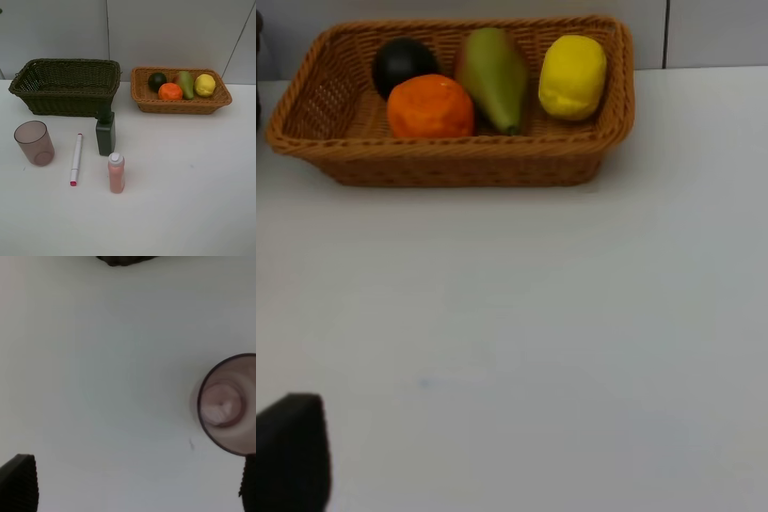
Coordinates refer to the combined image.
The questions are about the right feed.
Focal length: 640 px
Fingertips: closer than 30 cm to the orange-tan basket at pixel x=469, y=164? Yes or no? No.
